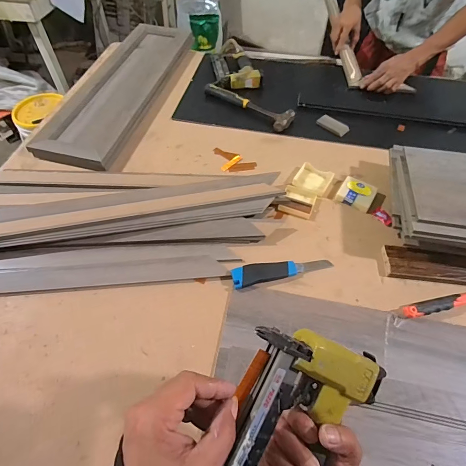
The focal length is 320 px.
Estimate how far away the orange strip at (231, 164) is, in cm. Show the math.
Opposite edges: (221, 170), (241, 156)
Physical size across the line of sight ≈ 6.0 cm
Apparent size = √((241 − 221)² + (170 − 156)²) = 24 px
Depth = focal length × physical size ÷ apparent size = 320 × 6.0 ÷ 24 = 80.0 cm
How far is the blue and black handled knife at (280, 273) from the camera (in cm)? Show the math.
Opposite edges: (233, 284), (329, 261)
Physical size across the line of sight ≈ 18.9 cm
Apparent size = √((329 − 233)² + (284 − 261)²) = 99 px
Depth = focal length × physical size ÷ apparent size = 320 × 18.9 ÷ 99 = 61.1 cm
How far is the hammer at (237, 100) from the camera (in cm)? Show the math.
Opposite edges: (204, 92), (293, 120)
Physical size across the line of sight ≈ 26.4 cm
Apparent size = √((293 − 204)² + (120 − 92)²) = 93 px
Depth = focal length × physical size ÷ apparent size = 320 × 26.4 ÷ 93 = 90.8 cm
